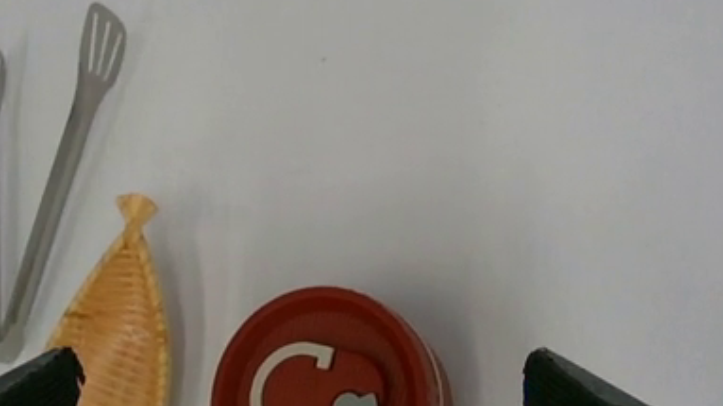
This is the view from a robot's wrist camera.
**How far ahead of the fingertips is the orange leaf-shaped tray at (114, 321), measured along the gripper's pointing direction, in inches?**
7.7 in.

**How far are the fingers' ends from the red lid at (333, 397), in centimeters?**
21.4 cm.

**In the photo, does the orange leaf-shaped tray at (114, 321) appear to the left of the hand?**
Yes.

